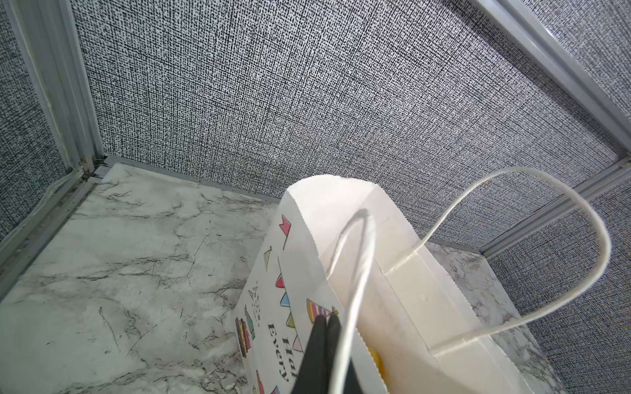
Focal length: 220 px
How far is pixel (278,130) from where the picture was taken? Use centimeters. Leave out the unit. 44.1
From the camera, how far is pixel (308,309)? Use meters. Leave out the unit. 0.124
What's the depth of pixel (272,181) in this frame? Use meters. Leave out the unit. 0.515
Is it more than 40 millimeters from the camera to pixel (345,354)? yep
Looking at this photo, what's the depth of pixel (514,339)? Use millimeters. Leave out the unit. 614
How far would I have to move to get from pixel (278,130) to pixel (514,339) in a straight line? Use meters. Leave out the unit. 0.822
